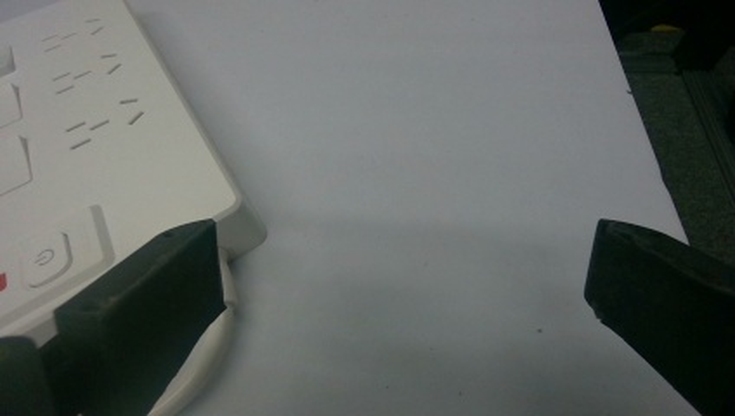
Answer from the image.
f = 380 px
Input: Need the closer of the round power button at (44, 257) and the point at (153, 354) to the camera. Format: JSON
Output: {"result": "point at (153, 354)"}
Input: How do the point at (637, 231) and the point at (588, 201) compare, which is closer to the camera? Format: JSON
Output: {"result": "point at (637, 231)"}
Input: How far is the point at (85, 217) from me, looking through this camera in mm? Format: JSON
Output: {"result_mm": 129}
